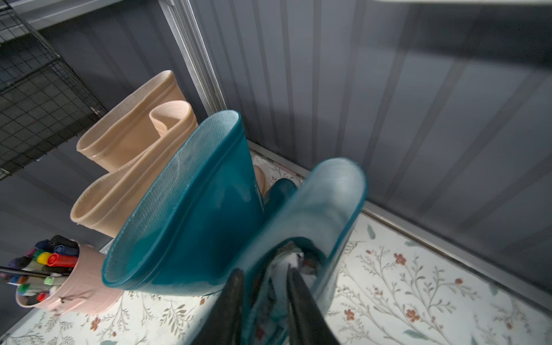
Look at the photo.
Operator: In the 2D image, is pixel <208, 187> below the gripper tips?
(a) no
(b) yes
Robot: a
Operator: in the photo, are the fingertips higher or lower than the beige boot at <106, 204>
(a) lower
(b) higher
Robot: a
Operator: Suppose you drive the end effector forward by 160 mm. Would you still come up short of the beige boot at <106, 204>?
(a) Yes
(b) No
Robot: b
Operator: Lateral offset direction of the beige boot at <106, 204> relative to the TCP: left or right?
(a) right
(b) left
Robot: b
